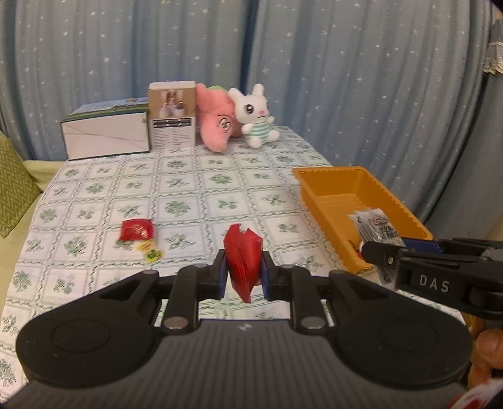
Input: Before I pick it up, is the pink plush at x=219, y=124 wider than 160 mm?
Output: no
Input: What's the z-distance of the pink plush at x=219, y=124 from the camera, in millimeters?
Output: 657
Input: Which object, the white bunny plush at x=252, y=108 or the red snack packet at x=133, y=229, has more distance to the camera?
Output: white bunny plush
